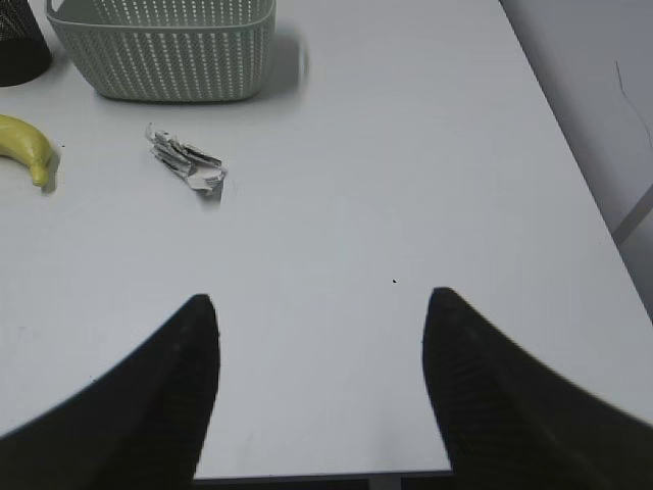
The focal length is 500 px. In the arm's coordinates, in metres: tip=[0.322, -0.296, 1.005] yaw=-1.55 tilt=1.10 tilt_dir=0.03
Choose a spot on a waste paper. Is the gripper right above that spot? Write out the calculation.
Waste paper: pixel (186, 164)
Spot straight below the gripper: below the picture
Offset right in the picture ≈ -0.118 m
Offset up in the picture ≈ 0.263 m
Picture right, in the arm's axes = (cos(yaw), sin(yaw)) = (cos(-1.55), sin(-1.55)) = (0.021, -1.000)
Picture up, in the arm's axes = (-sin(yaw), cos(yaw)) = (1.000, 0.021)
Move = offset right · picture right + offset up · picture up = -0.118 · (0.021, -1.000) + 0.263 · (1.000, 0.021) = (0.261, 0.124) m
Goal = tip + move = (0.322, -0.296) + (0.261, 0.124) = (0.583, -0.172) m
Distance to move = √(0.261² + 0.124²) = 0.289 m
Lined up (within 0.02 m)? 0.289 ≥ 0.02, so no
